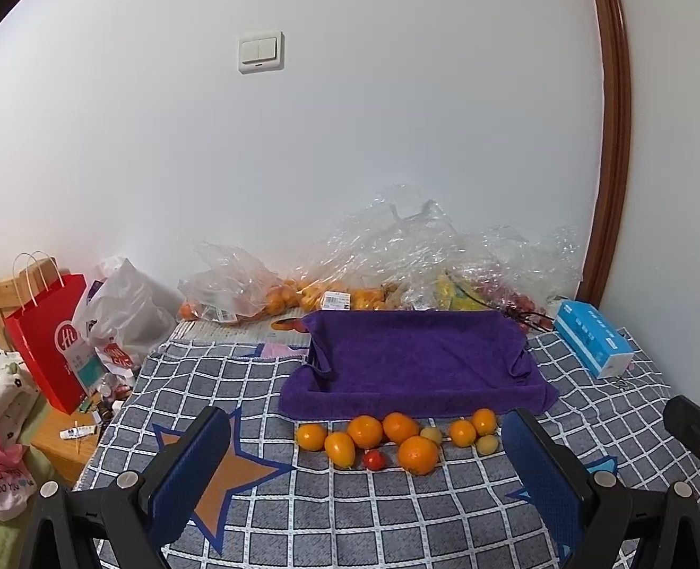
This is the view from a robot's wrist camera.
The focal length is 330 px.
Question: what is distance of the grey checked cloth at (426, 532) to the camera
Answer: 232 mm

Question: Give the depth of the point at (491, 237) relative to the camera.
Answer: 502 mm

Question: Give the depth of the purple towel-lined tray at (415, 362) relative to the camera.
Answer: 480 mm

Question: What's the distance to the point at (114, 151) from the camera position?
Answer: 555 mm

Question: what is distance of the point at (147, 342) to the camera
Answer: 597 mm

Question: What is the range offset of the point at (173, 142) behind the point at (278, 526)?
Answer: 324 mm

